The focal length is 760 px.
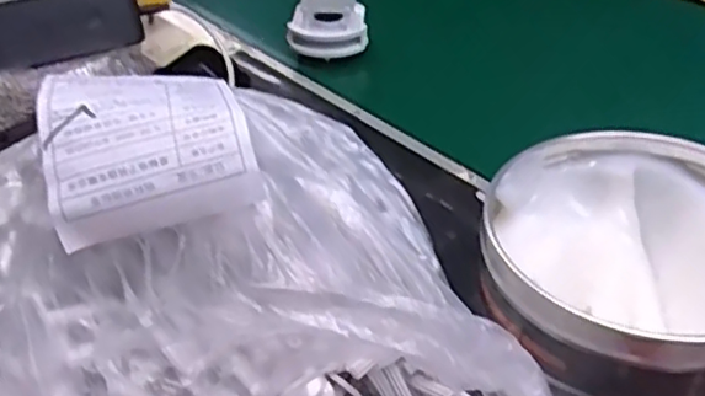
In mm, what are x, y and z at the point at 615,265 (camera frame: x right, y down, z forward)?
(118, 30, 339)

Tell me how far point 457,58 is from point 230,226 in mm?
831

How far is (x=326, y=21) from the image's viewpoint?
61.8 centimetres

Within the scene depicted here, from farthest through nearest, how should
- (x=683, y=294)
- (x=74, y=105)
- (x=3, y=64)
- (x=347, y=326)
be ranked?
(x=3, y=64)
(x=683, y=294)
(x=74, y=105)
(x=347, y=326)

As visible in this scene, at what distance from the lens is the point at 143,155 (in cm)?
26.8

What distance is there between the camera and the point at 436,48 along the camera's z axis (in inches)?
41.68

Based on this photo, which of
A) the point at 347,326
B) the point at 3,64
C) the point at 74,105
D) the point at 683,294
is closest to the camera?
the point at 347,326

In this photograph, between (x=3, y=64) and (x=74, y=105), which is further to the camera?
(x=3, y=64)

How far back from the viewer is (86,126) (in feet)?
0.905

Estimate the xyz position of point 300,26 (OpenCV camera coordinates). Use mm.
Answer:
(-41, -137, 612)

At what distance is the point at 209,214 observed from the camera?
269 millimetres

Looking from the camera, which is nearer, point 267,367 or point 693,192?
point 267,367

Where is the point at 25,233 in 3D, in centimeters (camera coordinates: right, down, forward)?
(-12.3, 1.3, 28.5)

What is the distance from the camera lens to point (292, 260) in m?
0.268

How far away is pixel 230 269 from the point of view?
26.7 centimetres

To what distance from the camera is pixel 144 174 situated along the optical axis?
26.7 centimetres

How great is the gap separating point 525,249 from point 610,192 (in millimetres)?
55

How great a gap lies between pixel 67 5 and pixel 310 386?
0.323 meters

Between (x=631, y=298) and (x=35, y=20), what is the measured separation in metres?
0.394

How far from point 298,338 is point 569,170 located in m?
0.159

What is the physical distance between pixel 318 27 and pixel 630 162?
0.330 meters

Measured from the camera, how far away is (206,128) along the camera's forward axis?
27.3 cm

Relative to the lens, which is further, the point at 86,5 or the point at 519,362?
the point at 86,5
